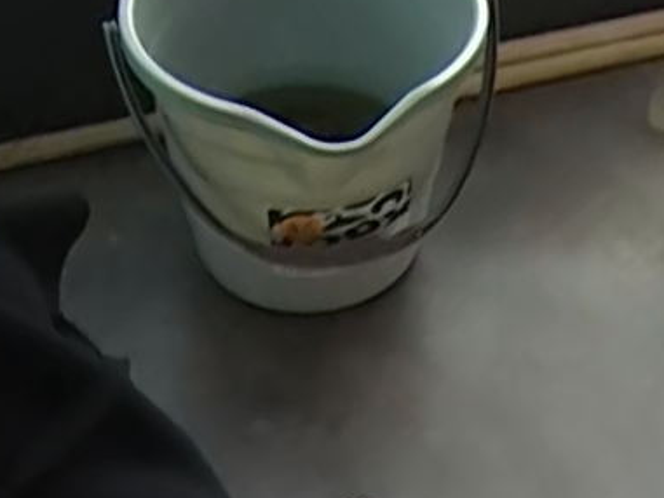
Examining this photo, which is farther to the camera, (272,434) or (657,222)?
(657,222)

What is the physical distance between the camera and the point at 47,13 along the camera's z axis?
38.91 inches

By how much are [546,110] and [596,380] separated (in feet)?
1.078

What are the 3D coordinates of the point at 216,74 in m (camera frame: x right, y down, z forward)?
(-0.109, -0.167, 0.923)

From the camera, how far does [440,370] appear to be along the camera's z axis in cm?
87.8

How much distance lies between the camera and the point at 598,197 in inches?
40.37

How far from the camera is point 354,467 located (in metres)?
0.821

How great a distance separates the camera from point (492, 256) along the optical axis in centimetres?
95.6

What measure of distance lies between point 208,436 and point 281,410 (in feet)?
0.219

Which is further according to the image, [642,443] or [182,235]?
[182,235]

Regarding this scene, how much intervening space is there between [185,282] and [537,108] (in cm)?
42.5

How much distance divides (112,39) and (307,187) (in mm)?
212

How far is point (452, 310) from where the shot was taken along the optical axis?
3.023ft

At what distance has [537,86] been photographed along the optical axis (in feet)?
3.579

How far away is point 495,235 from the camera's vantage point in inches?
38.07

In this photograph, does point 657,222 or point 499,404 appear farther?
point 657,222

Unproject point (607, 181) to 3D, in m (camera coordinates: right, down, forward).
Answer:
(0.294, -0.072, 1.039)

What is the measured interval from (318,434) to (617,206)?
41.4cm

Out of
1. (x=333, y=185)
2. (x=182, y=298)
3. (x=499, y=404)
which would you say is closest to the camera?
(x=333, y=185)

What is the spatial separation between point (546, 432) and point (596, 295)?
0.543 ft

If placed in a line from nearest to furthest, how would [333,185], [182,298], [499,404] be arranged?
[333,185], [499,404], [182,298]

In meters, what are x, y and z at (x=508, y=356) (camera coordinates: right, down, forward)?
(0.163, 0.099, 0.901)

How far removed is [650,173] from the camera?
1056mm
